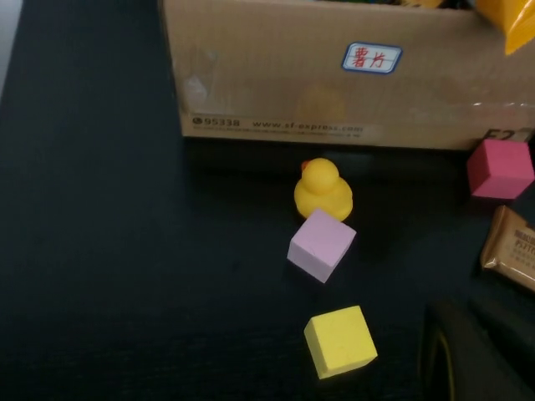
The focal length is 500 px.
Suppose the robot is aiming for the tan packet near <507, 254> but is positioned above the pink block near <320, 244> by mistake. To fix this, should it move left or right?
Right.
Which direction word would mislead someone about where the pink block near <320, 244> is relative to the tan packet near <507, 254>, left or right?
Right.
